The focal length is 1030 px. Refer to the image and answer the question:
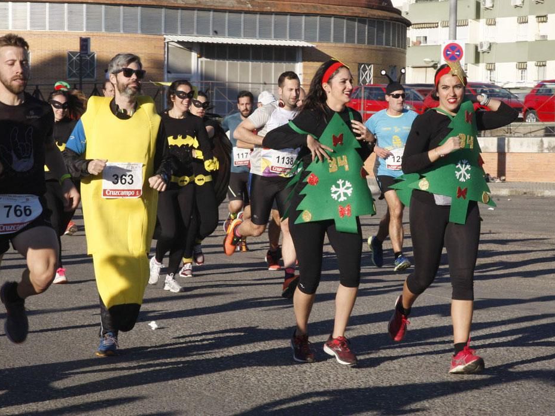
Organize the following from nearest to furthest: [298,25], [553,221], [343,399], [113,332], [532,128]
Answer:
[343,399], [113,332], [553,221], [532,128], [298,25]

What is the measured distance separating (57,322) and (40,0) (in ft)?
135

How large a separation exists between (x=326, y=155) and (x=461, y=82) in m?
1.00

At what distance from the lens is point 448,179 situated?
6.62m

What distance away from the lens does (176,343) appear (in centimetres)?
736

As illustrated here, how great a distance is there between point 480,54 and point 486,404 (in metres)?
69.9

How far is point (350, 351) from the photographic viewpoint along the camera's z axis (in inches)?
258

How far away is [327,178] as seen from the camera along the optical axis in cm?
671

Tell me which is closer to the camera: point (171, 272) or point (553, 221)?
point (171, 272)

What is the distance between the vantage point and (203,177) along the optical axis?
33.9 feet

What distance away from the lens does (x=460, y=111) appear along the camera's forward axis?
667 cm

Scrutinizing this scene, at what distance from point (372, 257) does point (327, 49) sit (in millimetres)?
41242

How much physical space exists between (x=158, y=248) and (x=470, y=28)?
65.9 meters

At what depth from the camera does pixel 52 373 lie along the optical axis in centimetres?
636

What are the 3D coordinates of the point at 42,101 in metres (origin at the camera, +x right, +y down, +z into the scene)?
(-1.39, -0.63, 6.06)

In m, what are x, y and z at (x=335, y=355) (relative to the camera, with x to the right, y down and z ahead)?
(0.37, 0.94, 6.56)

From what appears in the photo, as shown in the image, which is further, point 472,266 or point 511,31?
point 511,31

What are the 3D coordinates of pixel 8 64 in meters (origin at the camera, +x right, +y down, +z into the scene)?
(-1.53, -0.82, 5.84)

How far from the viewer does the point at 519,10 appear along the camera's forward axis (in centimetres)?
6976

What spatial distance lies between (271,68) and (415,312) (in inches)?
1732

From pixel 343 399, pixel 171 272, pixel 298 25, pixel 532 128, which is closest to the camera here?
pixel 343 399

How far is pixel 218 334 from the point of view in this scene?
7689 mm
